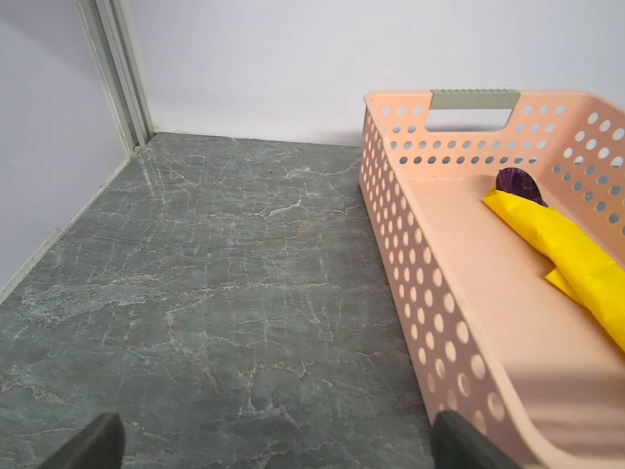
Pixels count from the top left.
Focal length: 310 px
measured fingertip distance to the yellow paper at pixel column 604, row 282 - 261 millimeters
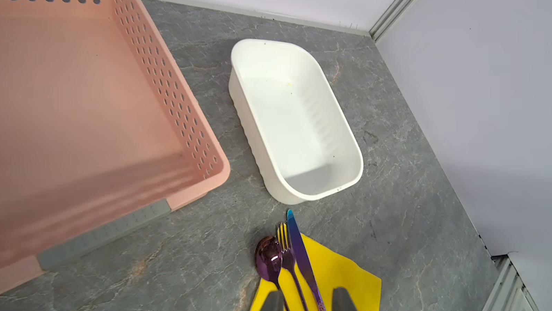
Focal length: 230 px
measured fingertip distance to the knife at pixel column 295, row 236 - 248 millimeters
